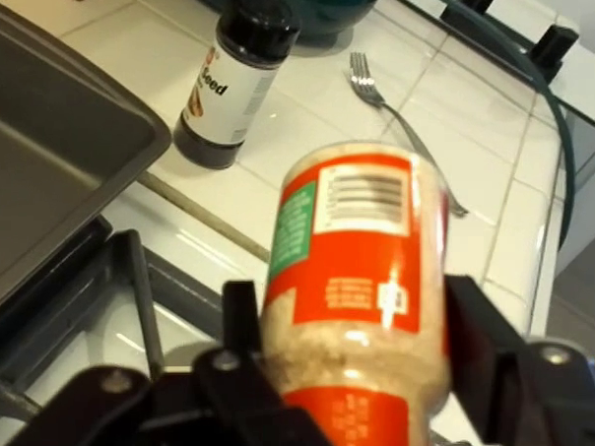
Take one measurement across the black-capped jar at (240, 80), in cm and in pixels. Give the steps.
True size ≈ 4.1 cm
Edge pixels: (204, 62), (266, 93)
Size in the image = √((266 − 204)² + (93 − 62)²) = 69 px
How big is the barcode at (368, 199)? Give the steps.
True size ≈ 1.9 cm
Edge pixels: (318, 197), (408, 201)
Size in the image = √((408 − 318)² + (201 − 197)²) = 90 px
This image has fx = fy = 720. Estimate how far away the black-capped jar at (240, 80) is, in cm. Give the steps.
Distance = focal length × true size / size in the image = 720 × 4.1 / 69 = 42.8 cm
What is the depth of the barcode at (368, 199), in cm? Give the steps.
Distance = focal length × true size / size in the image = 720 × 1.9 / 90 = 15.2 cm
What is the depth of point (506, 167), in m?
0.613
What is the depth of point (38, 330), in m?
0.342
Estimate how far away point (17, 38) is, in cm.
37.9
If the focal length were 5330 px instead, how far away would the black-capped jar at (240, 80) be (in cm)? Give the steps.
Distance = focal length × true size / size in the image = 5330 × 4.1 / 69 = 316.7 cm
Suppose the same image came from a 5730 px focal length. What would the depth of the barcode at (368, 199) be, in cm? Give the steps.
Distance = focal length × true size / size in the image = 5730 × 1.9 / 90 = 121.0 cm
